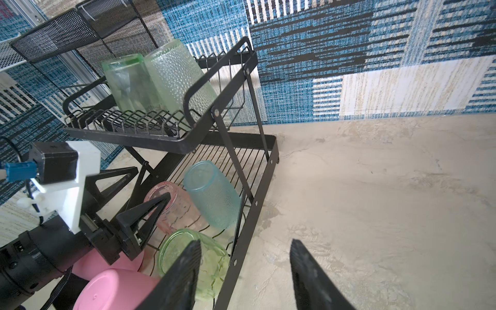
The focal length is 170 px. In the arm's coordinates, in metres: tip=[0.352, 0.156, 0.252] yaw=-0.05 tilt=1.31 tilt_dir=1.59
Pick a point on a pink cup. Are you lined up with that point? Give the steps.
Pink cup: pixel (117, 289)
Going straight down, the gripper lands: below the image
Error right in the image ≈ -0.190 m
Error up in the image ≈ 0.020 m
Image right, in the arm's axes = (cos(yaw), sin(yaw)) = (cos(-0.05), sin(-0.05)) = (0.999, -0.050)
Image up, in the arm's axes = (-sin(yaw), cos(yaw)) = (0.050, 0.999)
Move = error right * image right + error up * image up = -0.190 * (0.999, -0.050) + 0.020 * (0.050, 0.999) = (-0.189, 0.029) m
Target = tip + move = (0.352, 0.156) + (-0.189, 0.029) = (0.163, 0.185) m
Length of the move = sqrt((-0.189)^2 + 0.029^2) = 0.191 m
Lined up (within 0.02 m)? 0.191 >= 0.02, so no
